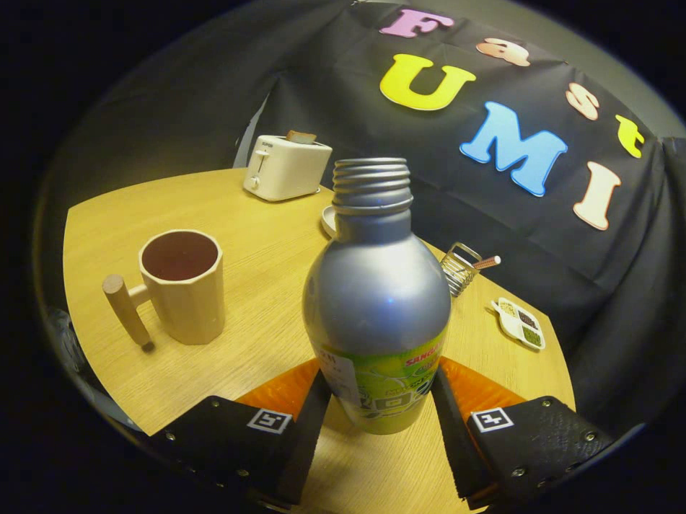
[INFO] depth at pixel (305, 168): 58.3cm
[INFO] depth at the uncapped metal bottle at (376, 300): 7.1cm
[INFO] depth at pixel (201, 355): 19.7cm
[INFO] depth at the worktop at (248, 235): 42.5cm
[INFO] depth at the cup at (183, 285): 15.8cm
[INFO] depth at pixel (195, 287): 16.8cm
